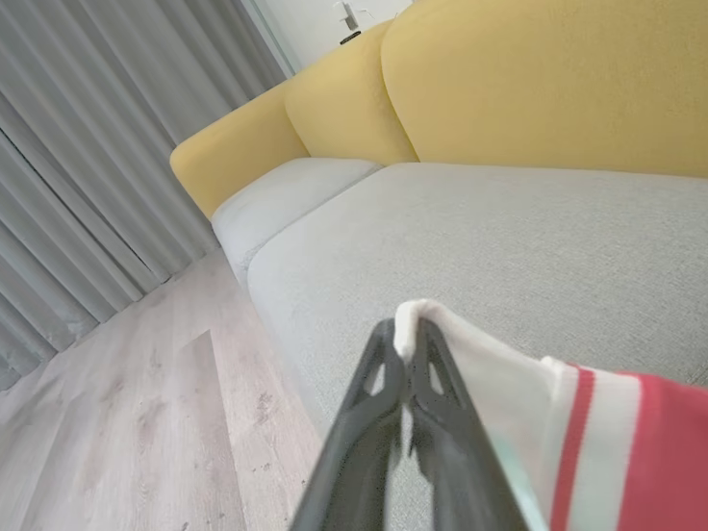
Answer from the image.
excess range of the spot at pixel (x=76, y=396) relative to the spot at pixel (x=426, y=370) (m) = 2.09
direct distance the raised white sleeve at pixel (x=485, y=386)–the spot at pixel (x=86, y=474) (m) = 1.76
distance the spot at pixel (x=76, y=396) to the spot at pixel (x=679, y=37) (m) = 2.46
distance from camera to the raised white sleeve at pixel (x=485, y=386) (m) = 0.10
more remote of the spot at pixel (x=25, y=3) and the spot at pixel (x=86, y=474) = spot at pixel (x=25, y=3)
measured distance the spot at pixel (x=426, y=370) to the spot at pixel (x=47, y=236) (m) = 3.38
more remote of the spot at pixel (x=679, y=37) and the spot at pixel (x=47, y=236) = spot at pixel (x=47, y=236)
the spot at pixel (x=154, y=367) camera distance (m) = 1.97
